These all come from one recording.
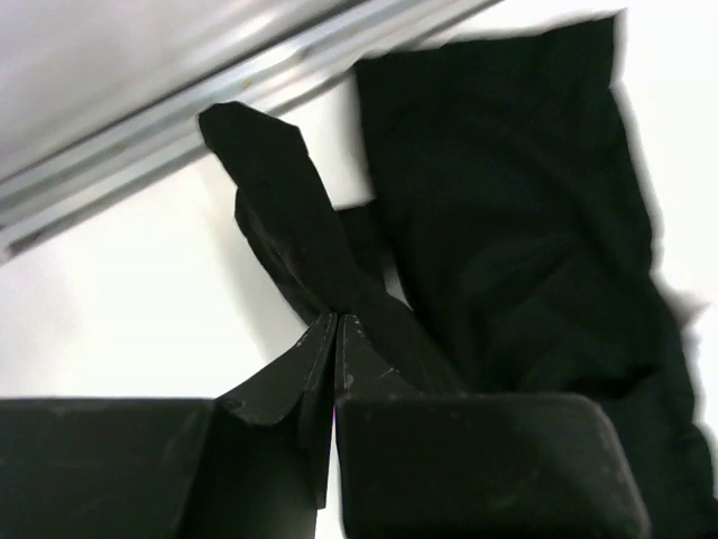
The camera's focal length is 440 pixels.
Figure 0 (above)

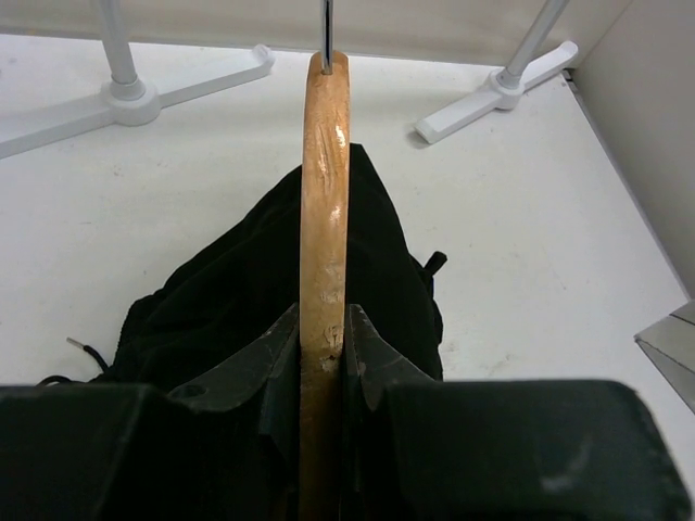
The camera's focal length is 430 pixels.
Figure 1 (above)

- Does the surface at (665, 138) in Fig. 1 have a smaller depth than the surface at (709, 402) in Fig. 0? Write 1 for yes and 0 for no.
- 0
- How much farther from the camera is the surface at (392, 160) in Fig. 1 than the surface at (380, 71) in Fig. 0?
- 24 cm.
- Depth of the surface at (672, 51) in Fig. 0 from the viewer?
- ~32 cm.
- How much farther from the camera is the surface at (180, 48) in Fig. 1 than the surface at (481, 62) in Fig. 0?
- 24 cm.
